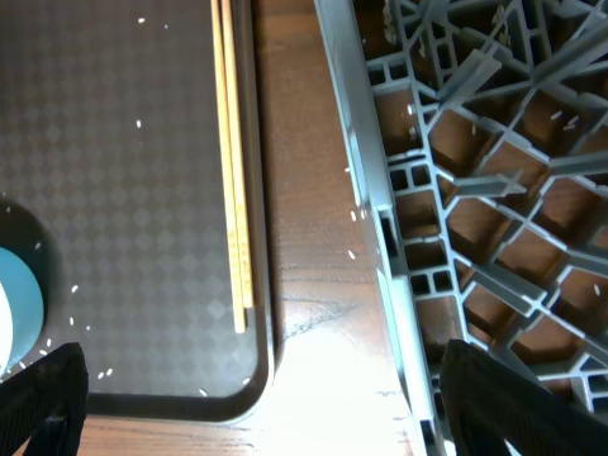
Which is the more faraway one, point 592,392 or point 395,281?
I think point 592,392.

How far is point 589,356 to point 74,398?
Roughly 278 mm.

What's the distance from my viewpoint to point 502,127?
Depth: 241 mm.

Using depth, how far is point 502,127 from point 29,379?
Roughly 250 mm in a straight line.

Tell me the distance between point 446,31 and point 592,392.
That's roughly 230 mm.

how far away is point 74,398 from the camera in this shot
Estimated at 85 mm.

Pick the nearer of point 589,356 and point 29,379.
Point 29,379 is closest.

